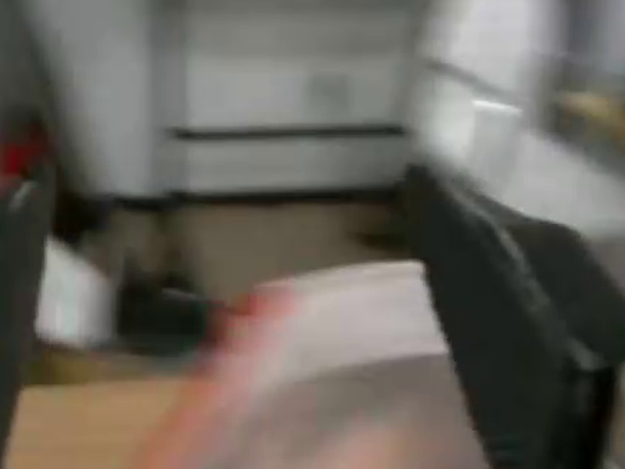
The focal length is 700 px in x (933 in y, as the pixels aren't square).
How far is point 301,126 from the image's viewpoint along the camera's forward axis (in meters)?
2.995

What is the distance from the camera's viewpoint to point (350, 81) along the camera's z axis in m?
2.987

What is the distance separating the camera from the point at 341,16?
9.479 feet

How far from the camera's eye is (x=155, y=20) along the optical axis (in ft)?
8.950

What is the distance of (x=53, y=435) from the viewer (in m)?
0.633

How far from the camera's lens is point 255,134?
2953mm

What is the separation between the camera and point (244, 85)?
9.454ft

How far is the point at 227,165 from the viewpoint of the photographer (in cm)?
296.6

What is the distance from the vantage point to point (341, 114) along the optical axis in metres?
3.021
